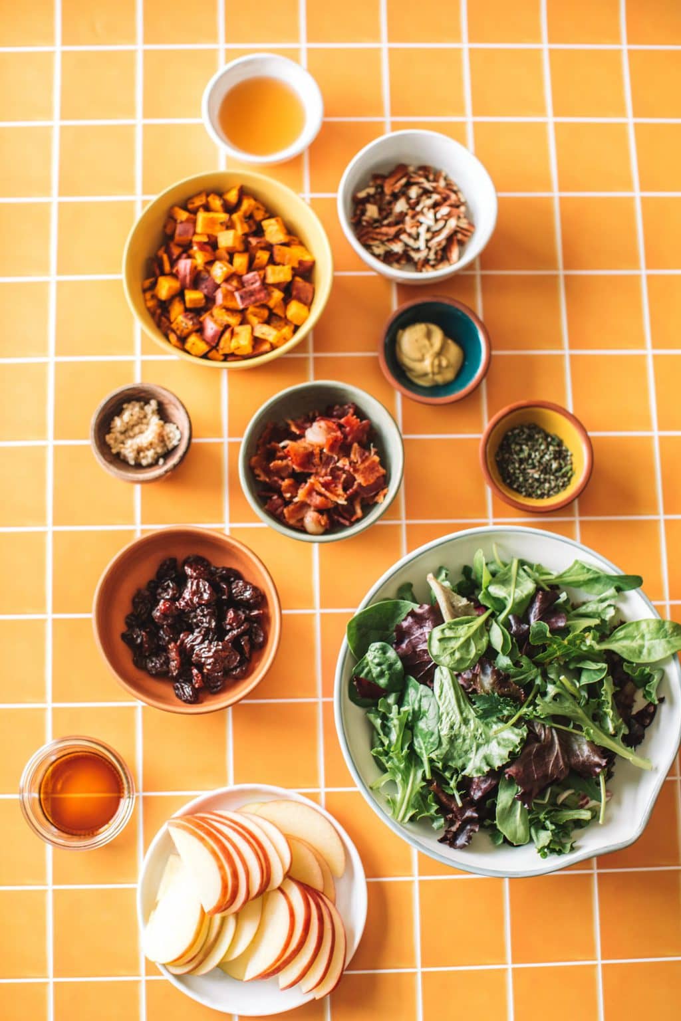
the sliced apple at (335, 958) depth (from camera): 86.1 cm
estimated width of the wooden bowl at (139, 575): 13.1 cm
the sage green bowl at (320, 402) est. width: 11.4 cm
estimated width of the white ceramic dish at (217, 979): 16.5 cm
